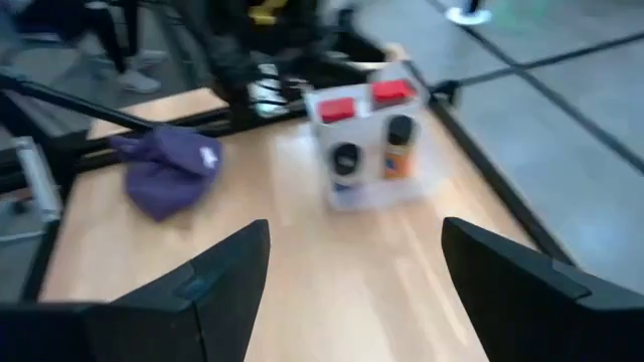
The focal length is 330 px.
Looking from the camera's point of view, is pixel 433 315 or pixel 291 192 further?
pixel 291 192

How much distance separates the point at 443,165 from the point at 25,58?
3.442 metres

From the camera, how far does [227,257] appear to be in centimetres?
7.7

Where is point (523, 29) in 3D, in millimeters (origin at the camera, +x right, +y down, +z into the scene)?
(1661, -1224, 2645)

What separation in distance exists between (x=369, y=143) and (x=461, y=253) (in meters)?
0.508

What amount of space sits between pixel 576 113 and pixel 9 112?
254.3 cm

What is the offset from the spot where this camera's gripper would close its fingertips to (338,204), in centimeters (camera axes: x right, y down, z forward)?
(1.4, 2.2, 39.0)

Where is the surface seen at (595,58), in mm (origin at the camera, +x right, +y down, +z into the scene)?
(1956, -854, 2298)

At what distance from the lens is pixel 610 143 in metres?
1.794

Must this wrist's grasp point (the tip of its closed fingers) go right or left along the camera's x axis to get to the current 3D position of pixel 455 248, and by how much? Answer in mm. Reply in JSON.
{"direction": "right", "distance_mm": 29}

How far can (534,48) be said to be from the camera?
2453mm

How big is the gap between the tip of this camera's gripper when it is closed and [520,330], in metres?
0.053

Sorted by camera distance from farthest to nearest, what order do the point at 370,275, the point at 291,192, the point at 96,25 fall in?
the point at 96,25, the point at 291,192, the point at 370,275

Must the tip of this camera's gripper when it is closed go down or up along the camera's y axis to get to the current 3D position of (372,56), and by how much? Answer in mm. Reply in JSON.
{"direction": "up", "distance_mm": 174}

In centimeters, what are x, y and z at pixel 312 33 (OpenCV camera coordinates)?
(-1.2, -17.6, 39.5)

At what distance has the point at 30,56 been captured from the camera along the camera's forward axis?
2.610m

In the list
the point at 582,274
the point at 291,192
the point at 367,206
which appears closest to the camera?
the point at 582,274

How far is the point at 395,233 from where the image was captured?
1.635 feet

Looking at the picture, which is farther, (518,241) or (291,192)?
(291,192)

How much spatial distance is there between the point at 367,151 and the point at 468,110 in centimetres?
176.5

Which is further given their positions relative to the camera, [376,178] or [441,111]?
[441,111]

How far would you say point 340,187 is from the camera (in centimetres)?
47.5

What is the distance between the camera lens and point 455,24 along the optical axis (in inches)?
111.42

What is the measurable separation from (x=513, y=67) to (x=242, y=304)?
2.784 meters

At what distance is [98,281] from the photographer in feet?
1.627

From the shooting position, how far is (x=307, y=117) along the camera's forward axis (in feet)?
2.284

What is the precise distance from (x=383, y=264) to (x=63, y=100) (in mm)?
601
